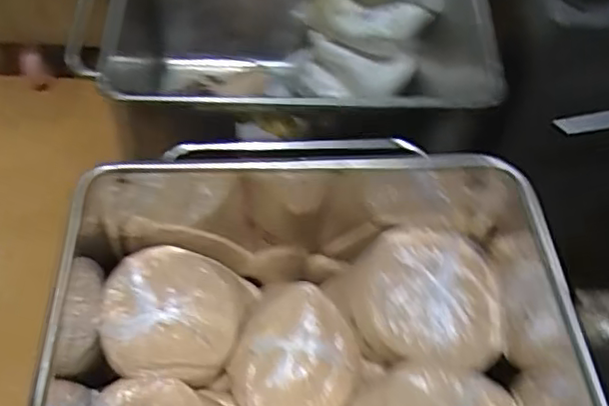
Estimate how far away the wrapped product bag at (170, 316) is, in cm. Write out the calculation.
Endpoints: (102, 296), (259, 296)
Real size ≈ 26.6 cm
Size in pixels = 259 - 102 = 157 px
Focal length ≈ 630 px
Depth = focal length × real size / size in pixels = 630 × 26.6 / 157 = 106.7 cm
